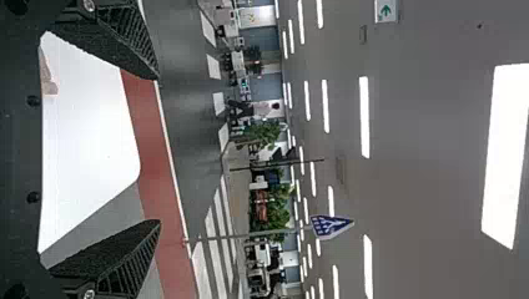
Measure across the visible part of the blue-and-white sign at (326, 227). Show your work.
True span: about 42.7 cm
Edge pixels: (312, 227), (349, 227)
Apparent span = 349 - 312 = 37 px
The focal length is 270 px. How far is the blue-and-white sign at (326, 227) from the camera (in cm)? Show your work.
Distance = focal length * true span / apparent span = 270 * 42.7 / 37 = 311.6 cm
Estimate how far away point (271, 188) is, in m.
14.379
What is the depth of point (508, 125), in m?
1.786
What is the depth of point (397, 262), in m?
3.788
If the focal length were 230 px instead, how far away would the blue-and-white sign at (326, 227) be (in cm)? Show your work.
Distance = focal length * true span / apparent span = 230 * 42.7 / 37 = 265.4 cm
